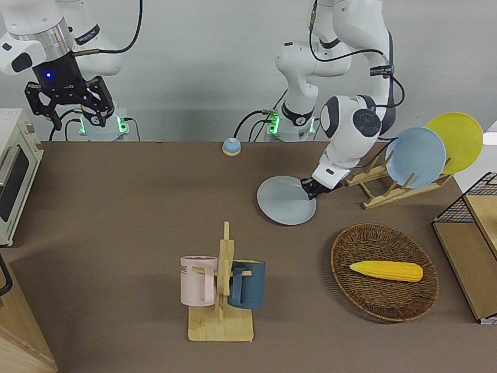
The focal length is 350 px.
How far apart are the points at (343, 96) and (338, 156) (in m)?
0.15
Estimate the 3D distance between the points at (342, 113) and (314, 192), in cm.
28.4
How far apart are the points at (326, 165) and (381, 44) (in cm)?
31.0
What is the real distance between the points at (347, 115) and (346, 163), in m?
0.12
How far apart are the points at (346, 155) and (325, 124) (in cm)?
10.1
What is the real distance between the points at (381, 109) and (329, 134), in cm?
13.7
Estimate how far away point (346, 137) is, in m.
0.82
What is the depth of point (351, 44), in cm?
86.9
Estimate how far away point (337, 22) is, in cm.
84.6
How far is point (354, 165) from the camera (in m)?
0.89
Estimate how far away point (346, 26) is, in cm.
82.8
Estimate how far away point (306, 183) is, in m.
1.02
